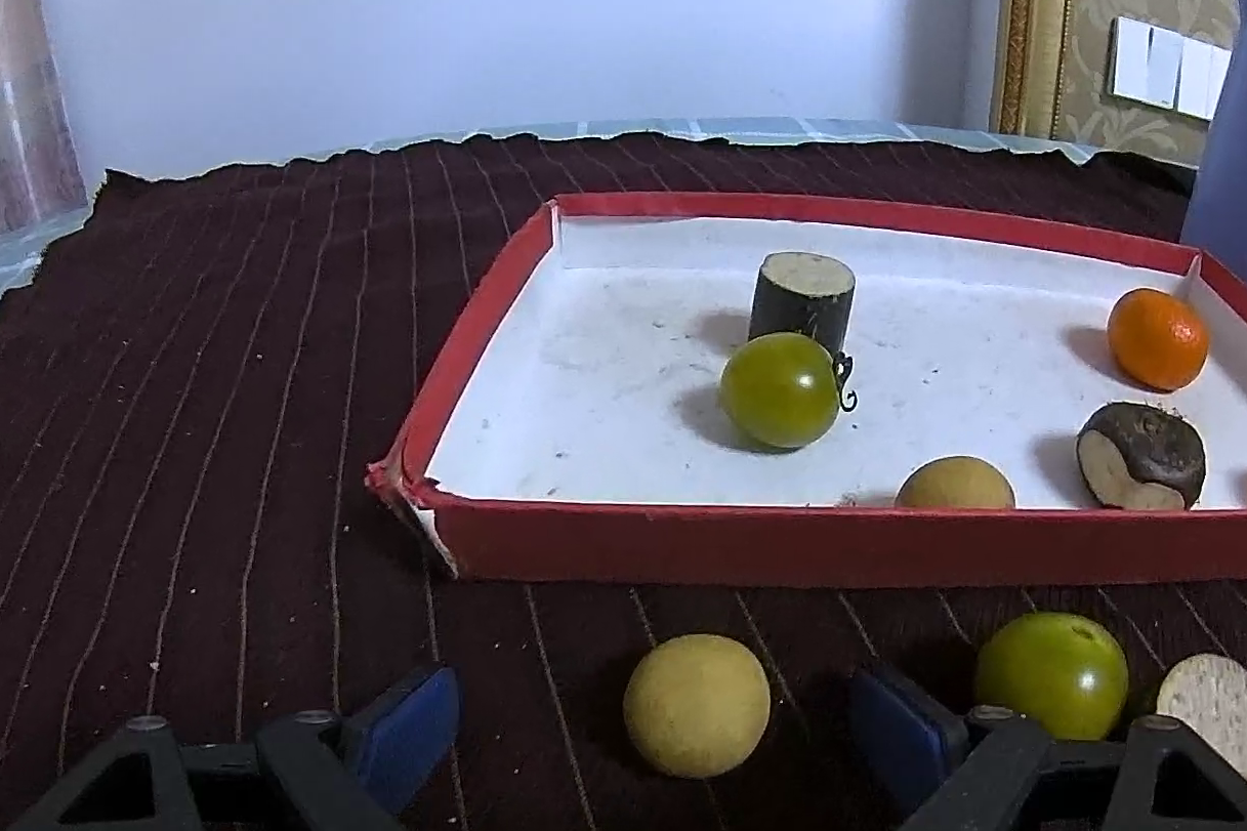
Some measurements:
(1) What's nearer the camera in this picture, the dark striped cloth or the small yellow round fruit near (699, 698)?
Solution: The small yellow round fruit.
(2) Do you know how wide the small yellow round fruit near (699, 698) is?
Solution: About 1.1 inches.
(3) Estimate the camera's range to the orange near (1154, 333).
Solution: About 9.3 inches.
